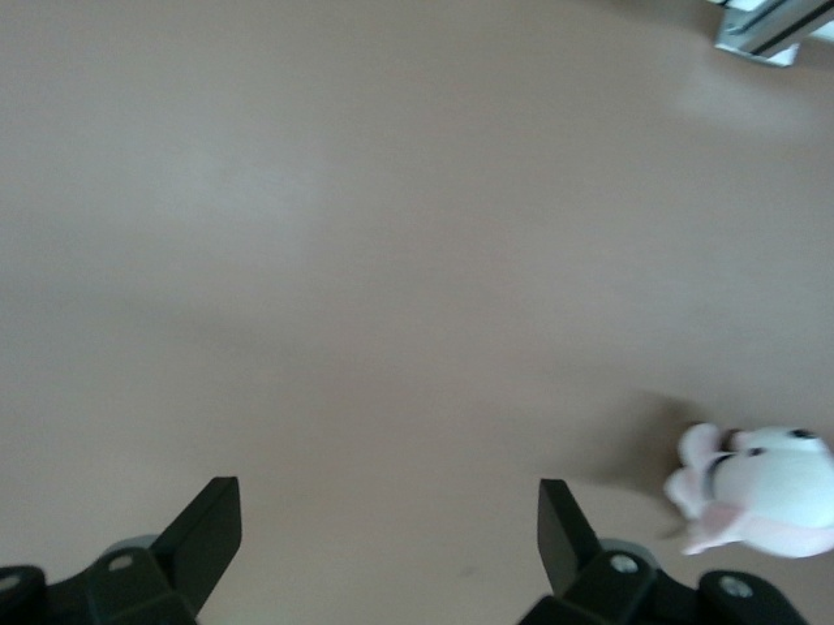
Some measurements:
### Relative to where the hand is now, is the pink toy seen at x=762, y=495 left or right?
right

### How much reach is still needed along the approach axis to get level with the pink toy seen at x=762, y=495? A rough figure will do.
10 inches

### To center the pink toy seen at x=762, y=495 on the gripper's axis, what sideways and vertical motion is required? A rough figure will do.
12 inches to the right, 4 inches down

